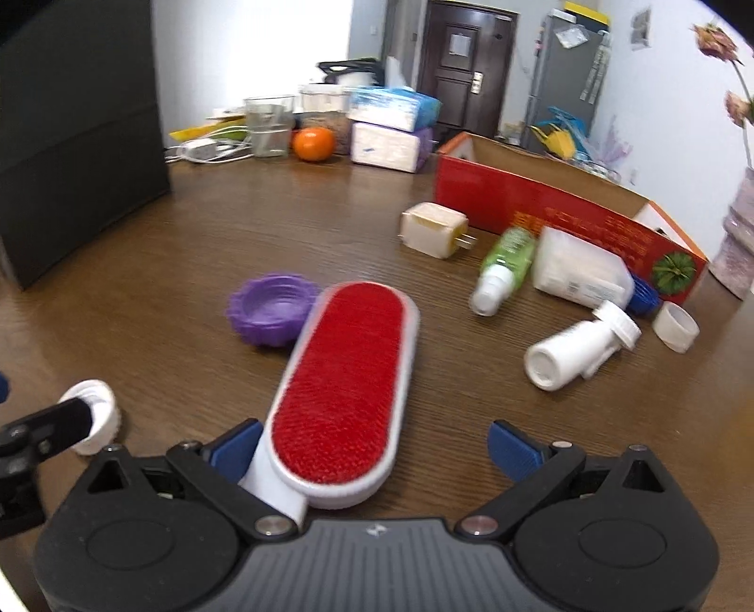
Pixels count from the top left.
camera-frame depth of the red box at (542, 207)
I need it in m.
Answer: approx. 0.304 m
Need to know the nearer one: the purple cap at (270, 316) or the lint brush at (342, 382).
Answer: the lint brush
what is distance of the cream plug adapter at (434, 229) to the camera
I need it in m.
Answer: approx. 0.276 m
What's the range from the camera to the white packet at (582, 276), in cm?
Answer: approx. 24.3 cm
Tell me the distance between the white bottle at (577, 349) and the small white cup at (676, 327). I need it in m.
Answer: approx. 0.155 m
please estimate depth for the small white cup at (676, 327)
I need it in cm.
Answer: approx. 22.8 cm
